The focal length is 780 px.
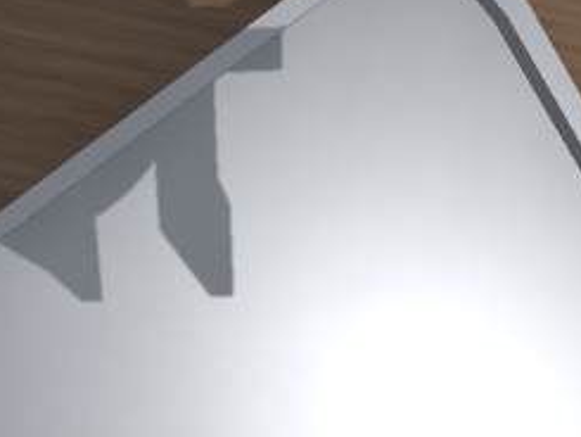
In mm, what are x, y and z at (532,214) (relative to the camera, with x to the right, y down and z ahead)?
(61, 0, 207)

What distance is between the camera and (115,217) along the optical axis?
198 mm

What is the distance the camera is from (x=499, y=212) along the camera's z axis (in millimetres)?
206

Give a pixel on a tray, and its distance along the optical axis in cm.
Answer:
[302,371], 20.8 cm

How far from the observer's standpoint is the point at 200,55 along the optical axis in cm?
19.7

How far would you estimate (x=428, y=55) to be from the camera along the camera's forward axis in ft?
0.653

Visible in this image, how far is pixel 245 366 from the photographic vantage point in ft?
0.679

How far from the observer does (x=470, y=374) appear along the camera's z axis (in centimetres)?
21.2

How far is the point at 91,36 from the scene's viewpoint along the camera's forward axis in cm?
19.4

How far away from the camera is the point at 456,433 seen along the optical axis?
0.705ft
